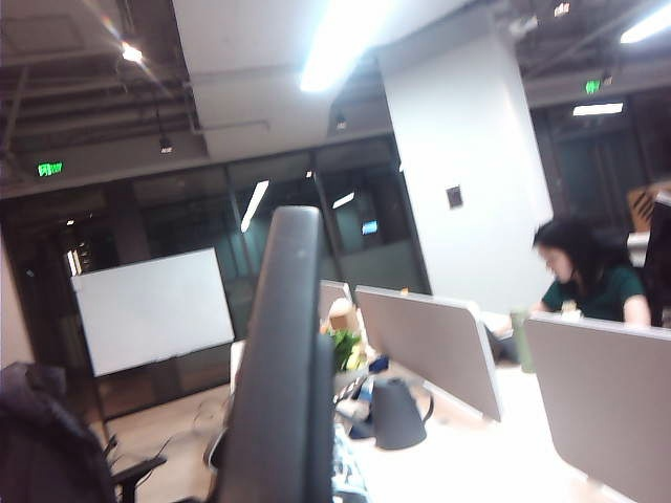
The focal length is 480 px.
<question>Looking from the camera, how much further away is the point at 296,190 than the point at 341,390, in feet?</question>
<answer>13.4</answer>
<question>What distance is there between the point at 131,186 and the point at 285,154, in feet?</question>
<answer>5.9</answer>
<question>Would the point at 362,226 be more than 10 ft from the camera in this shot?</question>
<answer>Yes.</answer>
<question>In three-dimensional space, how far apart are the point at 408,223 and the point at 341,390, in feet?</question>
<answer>12.5</answer>
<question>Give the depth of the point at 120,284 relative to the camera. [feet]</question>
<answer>12.0</answer>
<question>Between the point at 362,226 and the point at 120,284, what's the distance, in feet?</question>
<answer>8.7</answer>
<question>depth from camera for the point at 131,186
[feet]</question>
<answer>17.6</answer>
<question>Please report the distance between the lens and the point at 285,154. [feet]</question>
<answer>19.2</answer>
